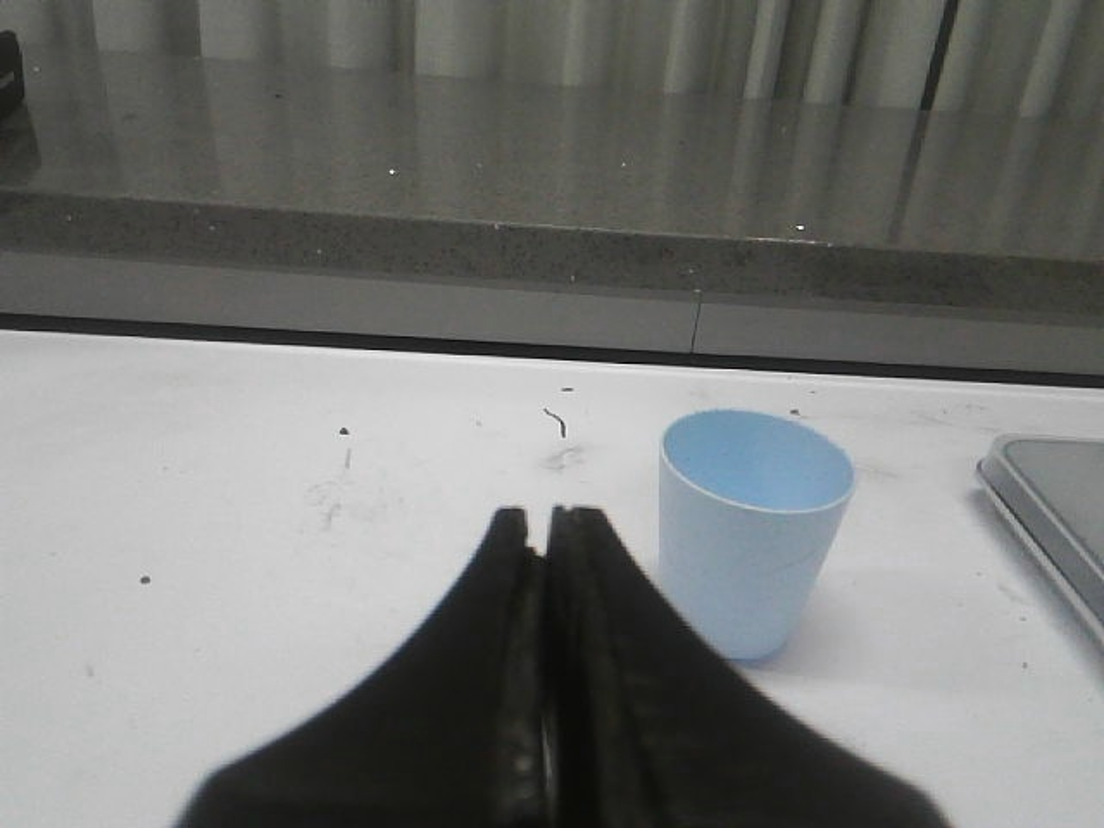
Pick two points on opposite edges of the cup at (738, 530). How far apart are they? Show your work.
Actual span ≈ 6.5 cm
Edge pixels: (659, 498), (822, 564)
Span in pixels = √((822 - 659)² + (564 - 498)²) = 176 px
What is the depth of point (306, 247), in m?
0.552
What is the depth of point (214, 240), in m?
0.550
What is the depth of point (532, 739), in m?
0.072
